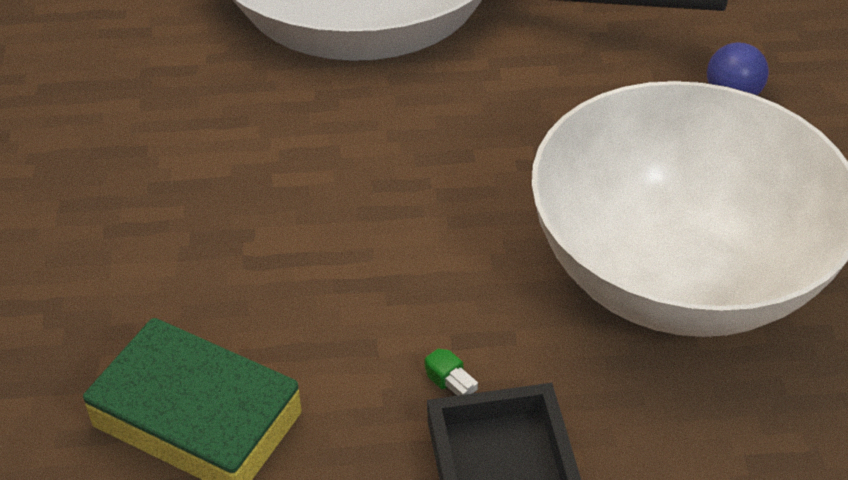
Give the depth of the spot at pixel x=167, y=452 relative to the camera. Tell me briefly.
Answer:
Roughly 67.4 centimeters from the viewpoint.
Give the depth of the bowl at x=693, y=206 relative to the camera. Tell me briefly.
Answer:
Roughly 81.2 centimeters from the viewpoint.
Give the depth of the sponge at x=193, y=403 relative to the camera. Tell me briefly.
Answer:
Roughly 67.8 centimeters from the viewpoint.
Give the depth of the plug at x=449, y=372 relative to the camera. Tell me briefly.
Answer:
Roughly 71.2 centimeters from the viewpoint.
Give the depth of the spot at pixel x=665, y=100 relative to the camera. Tell me briefly.
Answer:
Roughly 80.0 centimeters from the viewpoint.
Give the depth of the spot at pixel x=770, y=86 relative to the camera. Tell me briefly.
Answer:
Roughly 90.8 centimeters from the viewpoint.
